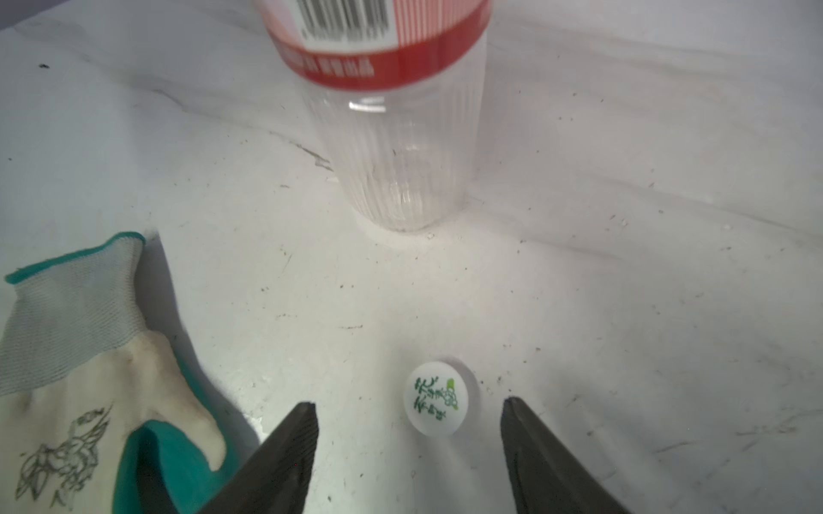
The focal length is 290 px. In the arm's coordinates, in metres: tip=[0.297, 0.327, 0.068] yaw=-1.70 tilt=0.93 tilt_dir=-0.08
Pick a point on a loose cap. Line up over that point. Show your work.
Loose cap: at (436, 398)
Where the gripper would land: (414, 412)
Gap right in the image ≈ 0.010 m
Gap up in the image ≈ 0.005 m
Image right, in the arm's axes = (cos(yaw), sin(yaw)) = (cos(-1.70), sin(-1.70)) = (-0.129, -0.992)
Image up, in the arm's axes = (-sin(yaw), cos(yaw)) = (0.992, -0.129)
Move = gap right × image right + gap up × image up = 0.010 × (-0.129, -0.992) + 0.005 × (0.992, -0.129) = (0.004, -0.011) m
Goal = tip + move = (0.297, 0.327) + (0.004, -0.011) = (0.301, 0.316) m
Length of the move = √(0.004² + (-0.011)²) = 0.012 m
Lined up to begin with (within 0.02 m)? 0.012 < 0.02, so yes
